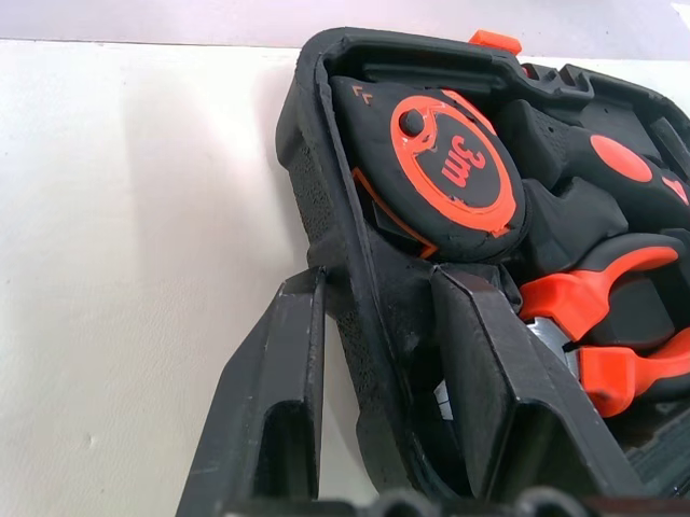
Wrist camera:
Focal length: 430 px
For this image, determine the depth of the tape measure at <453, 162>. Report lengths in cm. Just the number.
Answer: 10.9
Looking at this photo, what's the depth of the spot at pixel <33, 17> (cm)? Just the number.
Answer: 11.8
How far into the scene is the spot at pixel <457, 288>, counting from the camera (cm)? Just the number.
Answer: 8.3
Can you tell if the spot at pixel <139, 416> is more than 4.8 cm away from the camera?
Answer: Yep
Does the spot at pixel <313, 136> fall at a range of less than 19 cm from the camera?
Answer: Yep
